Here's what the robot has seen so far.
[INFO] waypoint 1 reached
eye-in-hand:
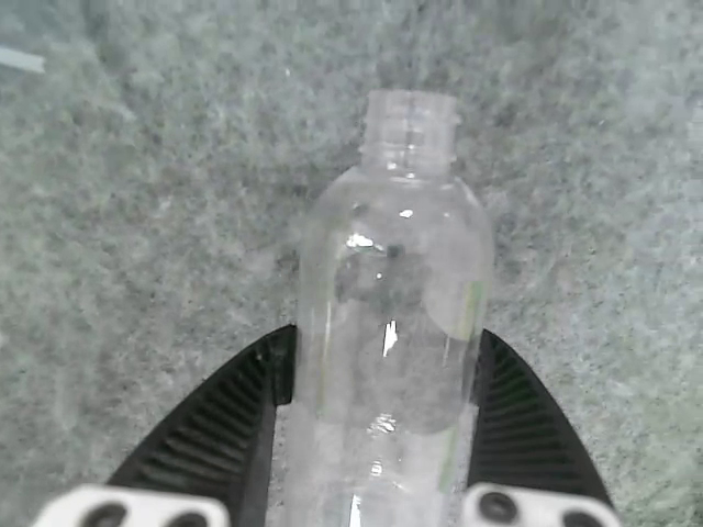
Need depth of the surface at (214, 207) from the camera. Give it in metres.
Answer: 0.122 meters
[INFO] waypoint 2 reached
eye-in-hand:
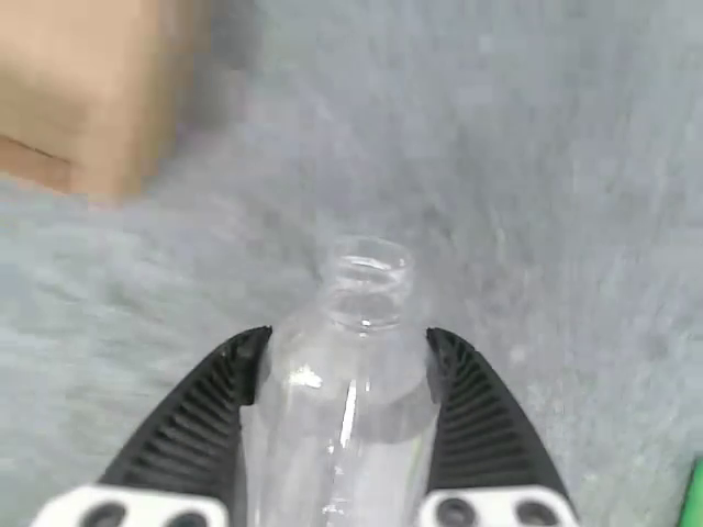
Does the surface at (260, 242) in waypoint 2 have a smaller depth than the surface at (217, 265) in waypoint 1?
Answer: No
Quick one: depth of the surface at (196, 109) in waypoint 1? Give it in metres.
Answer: 0.115 meters
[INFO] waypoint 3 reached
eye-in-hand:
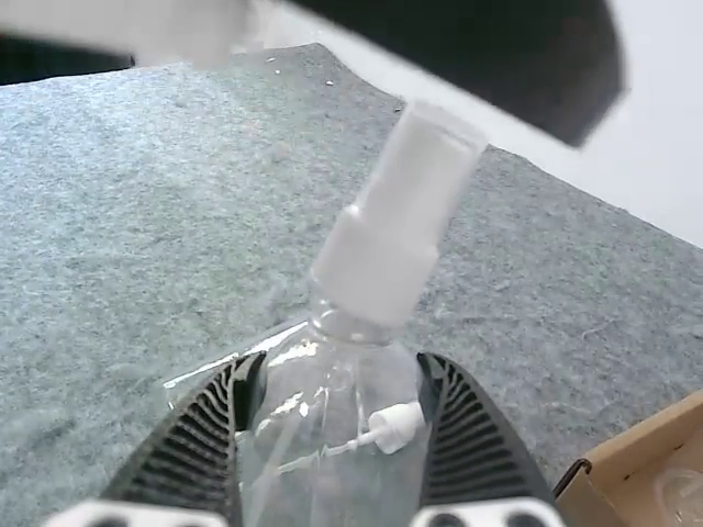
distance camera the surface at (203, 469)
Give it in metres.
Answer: 0.086 meters
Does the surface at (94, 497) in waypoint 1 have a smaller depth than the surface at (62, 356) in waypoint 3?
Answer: Yes
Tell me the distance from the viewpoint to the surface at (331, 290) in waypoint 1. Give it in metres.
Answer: 0.124 meters
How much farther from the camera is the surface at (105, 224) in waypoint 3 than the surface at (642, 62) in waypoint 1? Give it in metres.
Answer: 0.207 meters
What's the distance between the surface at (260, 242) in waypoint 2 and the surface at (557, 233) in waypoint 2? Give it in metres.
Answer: 0.134 meters
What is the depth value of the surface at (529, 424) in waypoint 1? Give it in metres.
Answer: 0.096 meters
